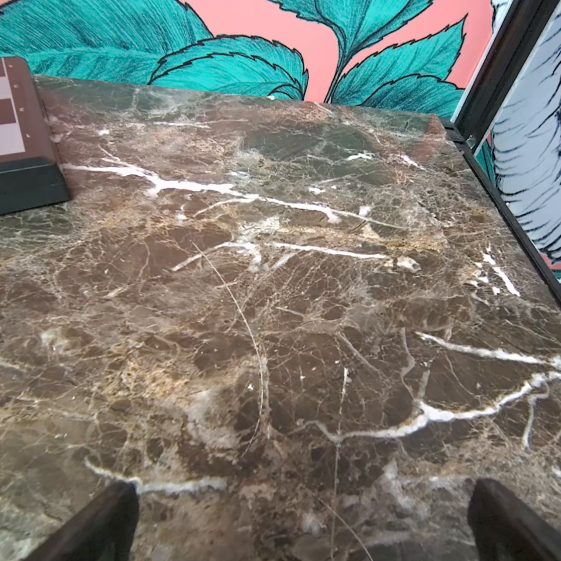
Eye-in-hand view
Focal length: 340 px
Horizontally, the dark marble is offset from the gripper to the left.
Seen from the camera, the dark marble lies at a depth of 19.4 cm.
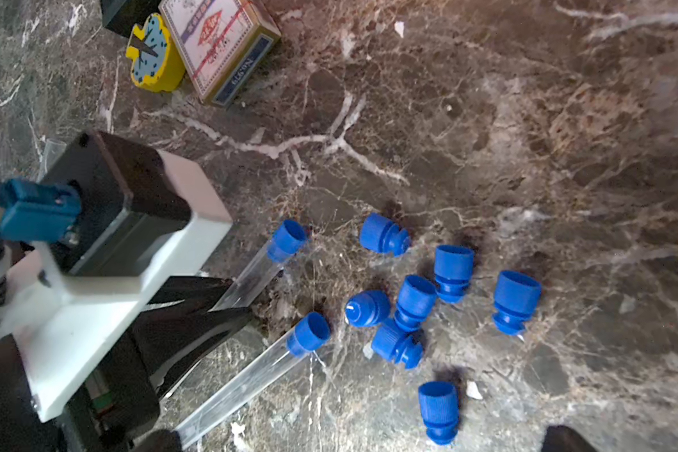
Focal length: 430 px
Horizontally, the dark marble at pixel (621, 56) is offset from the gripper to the right.
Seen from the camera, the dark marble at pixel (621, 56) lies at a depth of 15.8 cm.
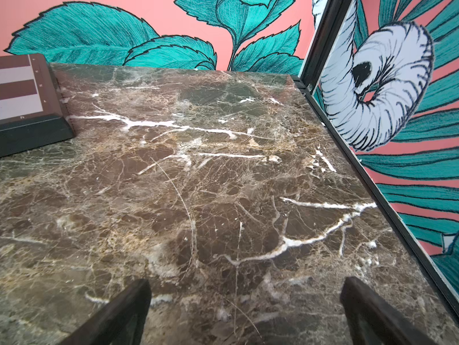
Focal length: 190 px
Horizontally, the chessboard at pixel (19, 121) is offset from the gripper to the left.
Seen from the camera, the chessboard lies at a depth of 18.6 cm.
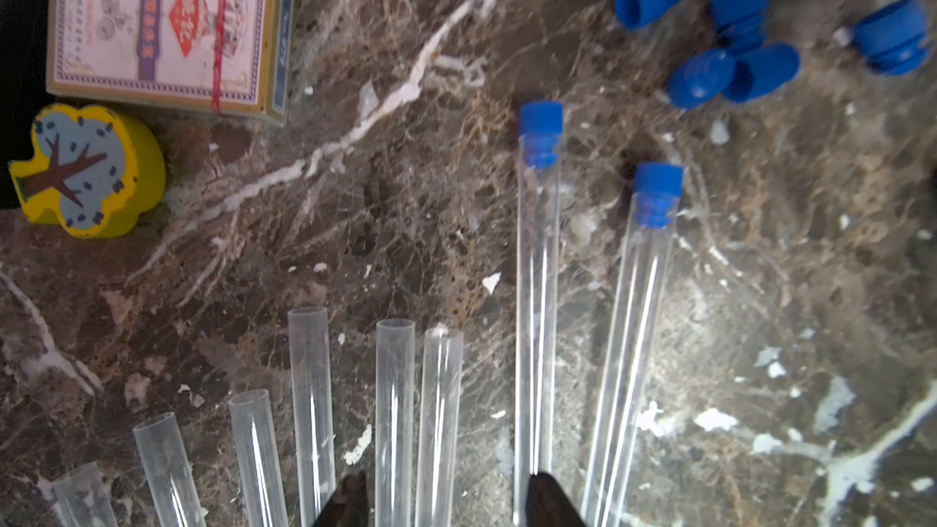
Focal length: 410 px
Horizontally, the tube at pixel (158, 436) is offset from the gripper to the left.
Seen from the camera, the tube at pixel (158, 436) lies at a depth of 17.3 cm.
